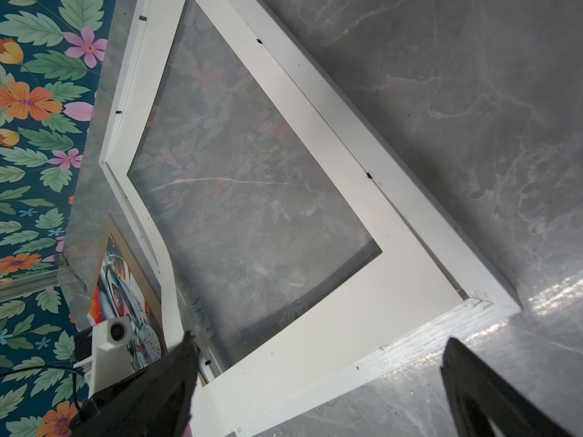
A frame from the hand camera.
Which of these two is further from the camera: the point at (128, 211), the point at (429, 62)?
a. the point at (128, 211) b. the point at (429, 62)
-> a
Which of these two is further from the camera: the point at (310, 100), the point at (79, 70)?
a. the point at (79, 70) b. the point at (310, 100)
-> a
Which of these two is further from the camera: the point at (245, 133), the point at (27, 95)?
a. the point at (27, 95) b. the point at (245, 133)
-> a
